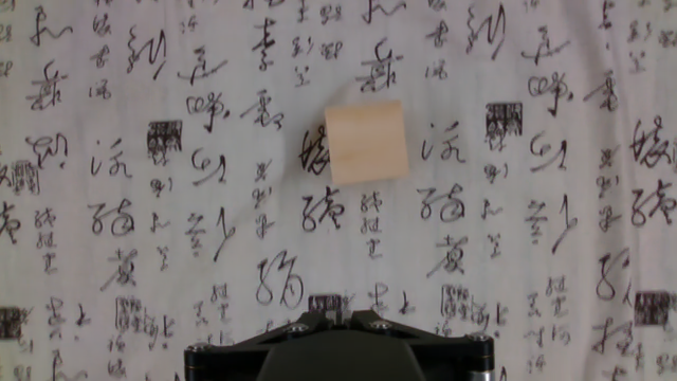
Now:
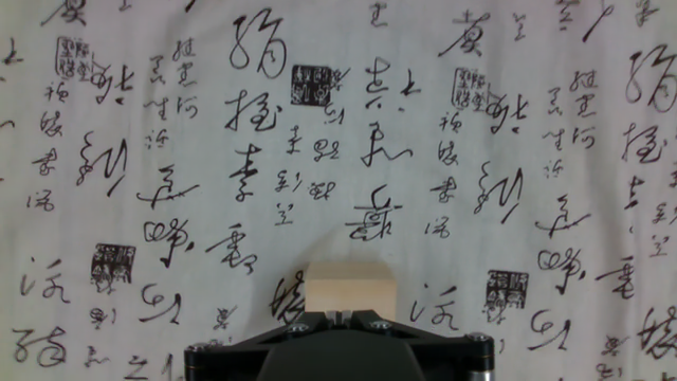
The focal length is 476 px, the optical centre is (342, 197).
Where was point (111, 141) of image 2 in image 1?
[151, 34]
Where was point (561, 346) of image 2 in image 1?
[560, 163]
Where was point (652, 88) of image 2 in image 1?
out of view
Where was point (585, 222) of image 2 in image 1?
[567, 48]
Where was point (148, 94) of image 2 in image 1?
out of view
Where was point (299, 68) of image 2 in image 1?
out of view
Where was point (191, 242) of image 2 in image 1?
[227, 111]
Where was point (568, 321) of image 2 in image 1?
[564, 139]
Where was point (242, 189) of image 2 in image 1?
[264, 61]
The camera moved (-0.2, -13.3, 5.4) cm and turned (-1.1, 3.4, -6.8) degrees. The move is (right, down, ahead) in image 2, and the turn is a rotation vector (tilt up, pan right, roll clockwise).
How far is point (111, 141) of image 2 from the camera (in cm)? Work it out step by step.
Same point in image 1: (151, 34)
Lens distortion: small
Without the rotation = (151, 34) rotated by (1.1, -3.4, 6.8) degrees = (138, -4)
Disparity in y = -4 - 141 = -145 px
Pixels from centre = -4 - 197 = -201 px
Depth = (focal length · move down - pixels from centre · move ahead) / disparity = (476 · (-13.3) - (-201) · 5.4) / (-145) = (-6330.8 - (-1085.4)) / (-145) = -5245.4 / (-145) = 36.2 cm
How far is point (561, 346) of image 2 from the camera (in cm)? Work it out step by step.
Same point in image 1: (560, 163)
Lens distortion: small
Without the rotation = (560, 163) rotated by (1.1, -3.4, 6.8) degrees = (530, 179)
Disparity in y = 179 - 346 = -167 px
Pixels from centre = 179 - 197 = -18 px
Depth = (focal length · move down - pixels from centre · move ahead) / disparity = (476 · (-13.3) - (-18) · 5.4) / (-167) = (-6330.8 - (-97.2)) / (-167) = -6233.6 / (-167) = 37.3 cm
